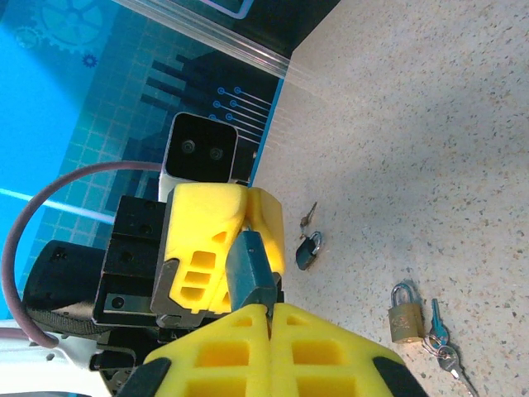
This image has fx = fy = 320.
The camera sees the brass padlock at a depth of 0.227 metres.
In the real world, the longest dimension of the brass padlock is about 0.044 metres.
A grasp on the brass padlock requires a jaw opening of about 0.024 metres.
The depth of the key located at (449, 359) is 0.200 metres.
